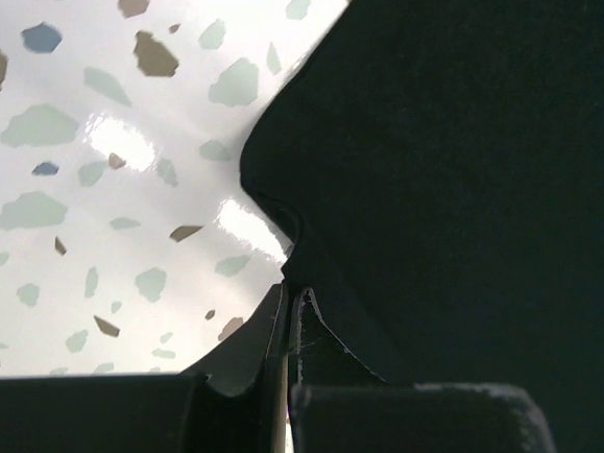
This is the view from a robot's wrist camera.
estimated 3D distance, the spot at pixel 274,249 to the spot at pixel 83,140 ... 11.6 centimetres
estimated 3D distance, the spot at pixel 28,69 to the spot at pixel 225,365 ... 18.5 centimetres
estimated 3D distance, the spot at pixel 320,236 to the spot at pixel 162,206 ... 9.2 centimetres
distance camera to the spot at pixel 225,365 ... 7.7 centimetres
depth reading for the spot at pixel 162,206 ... 22.3 centimetres
